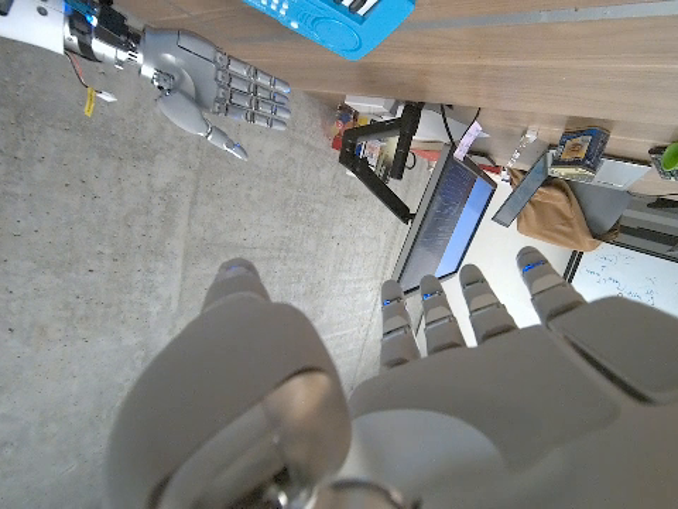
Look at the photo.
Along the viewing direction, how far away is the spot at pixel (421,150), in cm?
Depth: 134.7 centimeters.
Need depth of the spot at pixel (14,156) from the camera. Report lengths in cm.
I'd say 75.9 centimeters.
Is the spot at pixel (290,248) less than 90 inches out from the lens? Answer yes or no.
yes
